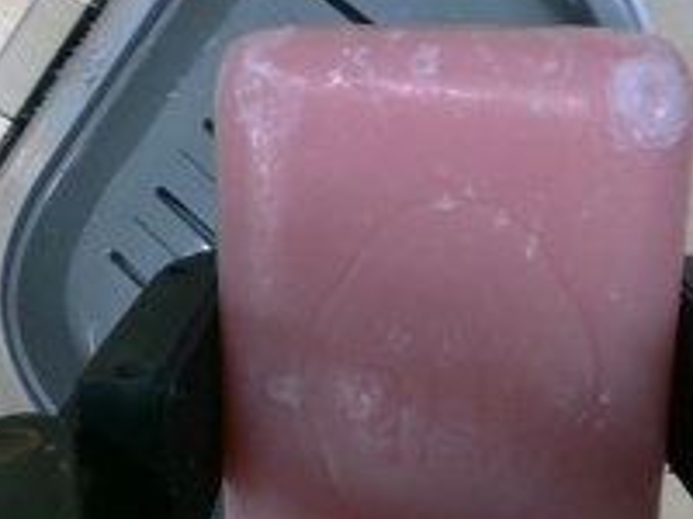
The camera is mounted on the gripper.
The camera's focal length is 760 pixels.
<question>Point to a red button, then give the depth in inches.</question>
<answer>not in the image</answer>
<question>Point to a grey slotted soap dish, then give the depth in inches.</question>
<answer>(x=143, y=153), 5.8 in</answer>
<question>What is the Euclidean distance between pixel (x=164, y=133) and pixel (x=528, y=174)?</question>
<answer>3.6 in</answer>
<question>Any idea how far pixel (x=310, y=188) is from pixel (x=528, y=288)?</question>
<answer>1.0 in</answer>
